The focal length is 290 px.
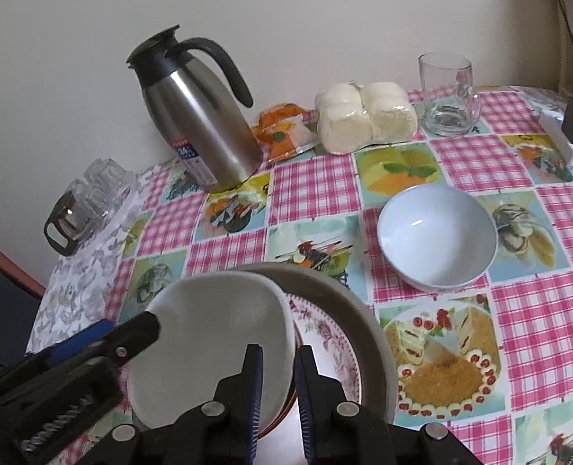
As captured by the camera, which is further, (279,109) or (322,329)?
(279,109)

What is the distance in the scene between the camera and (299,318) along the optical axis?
240 millimetres

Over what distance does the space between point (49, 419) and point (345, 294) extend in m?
0.21

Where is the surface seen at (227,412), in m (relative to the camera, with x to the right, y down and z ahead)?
(-0.017, 0.050, 0.070)

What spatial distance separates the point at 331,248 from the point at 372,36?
42.3 centimetres

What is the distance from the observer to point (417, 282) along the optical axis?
0.702 feet

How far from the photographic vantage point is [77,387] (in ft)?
0.22

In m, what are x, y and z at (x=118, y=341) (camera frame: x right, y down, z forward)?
(-0.082, 0.051, 0.117)

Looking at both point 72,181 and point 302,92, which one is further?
point 72,181

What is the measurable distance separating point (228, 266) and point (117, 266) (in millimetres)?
253

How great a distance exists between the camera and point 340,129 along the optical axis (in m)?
0.39

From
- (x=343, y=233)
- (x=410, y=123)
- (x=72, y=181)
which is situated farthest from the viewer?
(x=72, y=181)

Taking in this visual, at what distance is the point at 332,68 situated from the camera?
0.50 m

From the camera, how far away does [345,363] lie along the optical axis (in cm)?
20.0

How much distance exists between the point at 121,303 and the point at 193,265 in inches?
5.73

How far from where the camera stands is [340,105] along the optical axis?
0.38 meters

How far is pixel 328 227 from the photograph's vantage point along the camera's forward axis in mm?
347

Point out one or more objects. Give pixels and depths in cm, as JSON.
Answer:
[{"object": "wide grey metal basin", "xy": [368, 322], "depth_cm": 20.3}]
